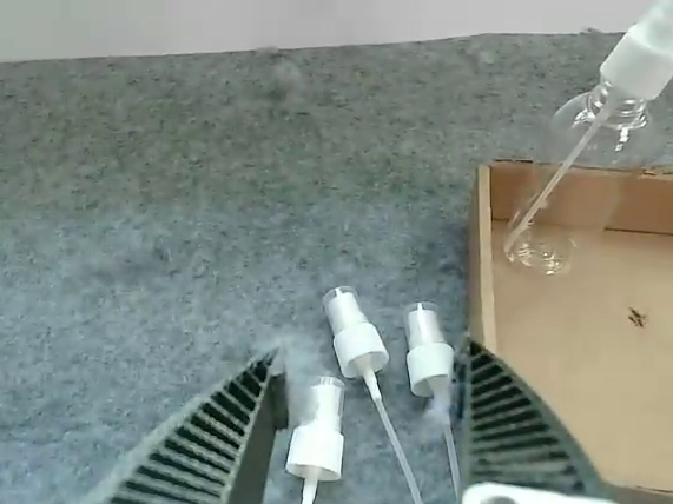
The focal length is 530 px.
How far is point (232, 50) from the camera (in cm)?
40.6
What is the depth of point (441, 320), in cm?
26.6
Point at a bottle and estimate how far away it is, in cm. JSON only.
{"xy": [605, 130], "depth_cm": 20.8}
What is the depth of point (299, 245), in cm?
29.8
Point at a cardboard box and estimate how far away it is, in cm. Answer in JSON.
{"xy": [611, 367], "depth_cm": 24.8}
